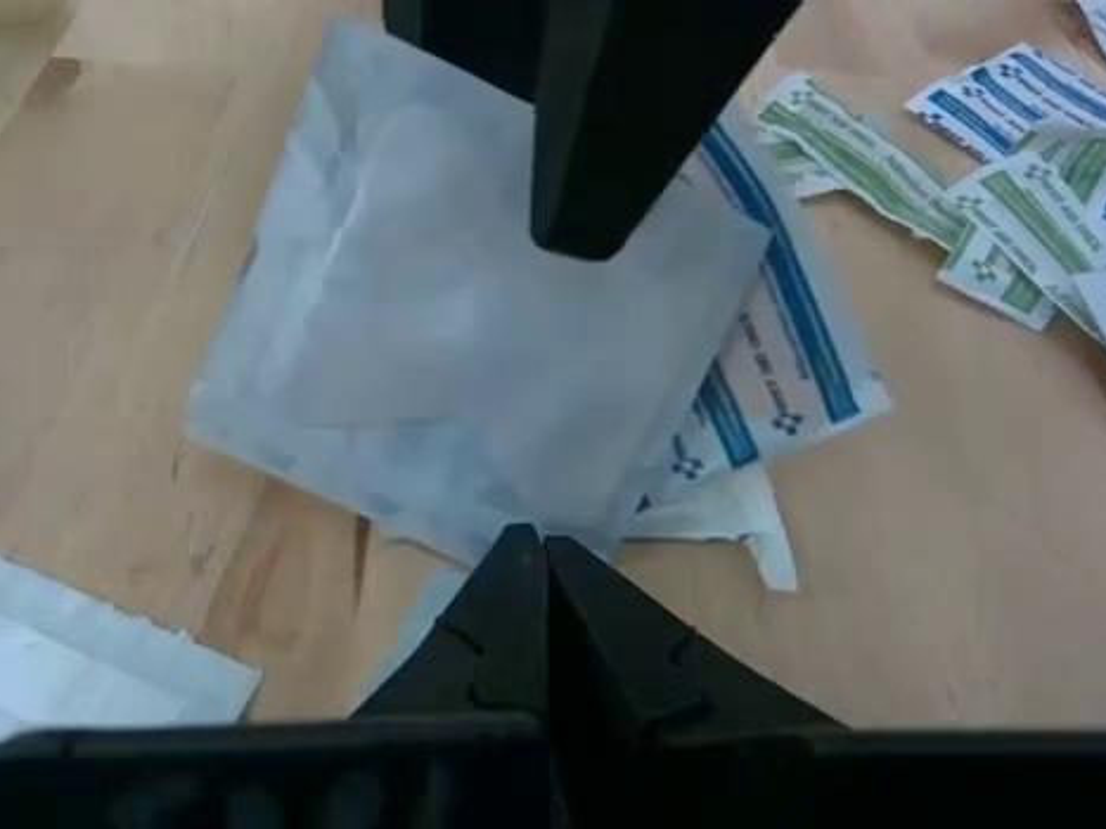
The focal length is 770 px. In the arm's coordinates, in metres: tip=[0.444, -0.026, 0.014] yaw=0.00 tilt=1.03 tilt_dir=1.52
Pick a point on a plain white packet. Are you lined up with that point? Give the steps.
Plain white packet: pixel (451, 375)
Going straight down, the gripper lands at: (548, 574)
Error right in the picture ≈ -0.016 m
Error up in the picture ≈ 0.022 m
Picture right, in the arm's axes = (cos(yaw), sin(yaw)) = (cos(0.00), sin(0.00)) = (1.000, 0.000)
Picture up, in the arm's axes = (-sin(yaw), cos(yaw)) = (0.000, 1.000)
Move = error right · picture right + error up · picture up = -0.016 · (1.000, 0.000) + 0.022 · (0.000, 1.000) = (-0.016, 0.022) m
Target = tip + move = (0.444, -0.026) + (-0.016, 0.022) = (0.428, -0.004) m
Distance to move = √((-0.016)² + 0.022²) = 0.027 m
Lined up (within 0.02 m)? 0.027 ≥ 0.02, so no
